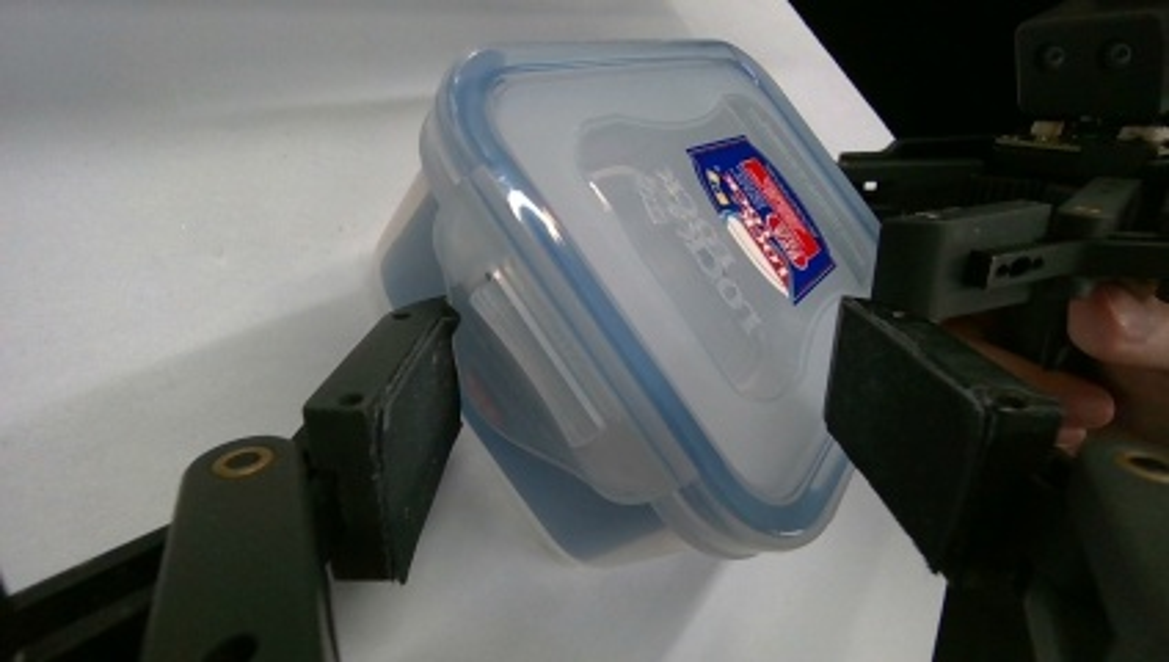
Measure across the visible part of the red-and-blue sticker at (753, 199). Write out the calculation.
Physical span: about 3.7 cm
Edges: (716, 144), (813, 288)
Span in the image = sqrt((813 - 716)^2 + (288 - 144)^2) = 174 px
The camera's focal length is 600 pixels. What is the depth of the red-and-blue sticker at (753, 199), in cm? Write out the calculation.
Distance = focal length * physical span / span in the image = 600 * 3.7 / 174 = 12.8 cm
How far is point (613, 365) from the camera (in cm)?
8.7
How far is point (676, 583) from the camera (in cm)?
13.9
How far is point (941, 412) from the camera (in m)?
0.07
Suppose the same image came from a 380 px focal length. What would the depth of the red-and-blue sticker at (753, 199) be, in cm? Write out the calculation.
Distance = focal length * physical span / span in the image = 380 * 3.7 / 174 = 8.1 cm
